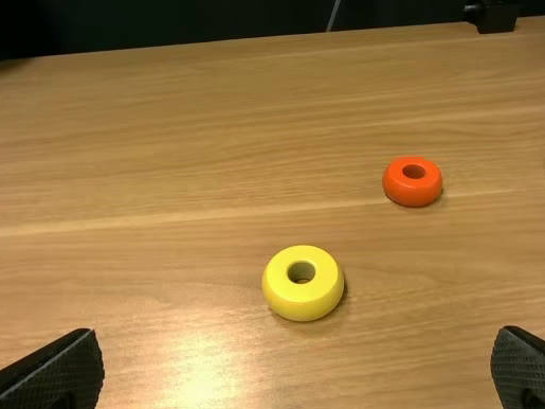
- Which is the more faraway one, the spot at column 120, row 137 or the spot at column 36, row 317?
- The spot at column 120, row 137.
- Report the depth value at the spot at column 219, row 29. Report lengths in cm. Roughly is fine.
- About 59 centimeters.
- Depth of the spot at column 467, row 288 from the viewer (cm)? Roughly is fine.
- About 24 centimeters.
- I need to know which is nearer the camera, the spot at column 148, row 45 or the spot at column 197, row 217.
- The spot at column 197, row 217.
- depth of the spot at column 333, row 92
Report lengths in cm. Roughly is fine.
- About 44 centimeters.
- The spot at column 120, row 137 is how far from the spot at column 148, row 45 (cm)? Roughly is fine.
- About 26 centimeters.
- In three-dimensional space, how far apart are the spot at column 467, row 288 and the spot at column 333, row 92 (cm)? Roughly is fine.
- About 26 centimeters.
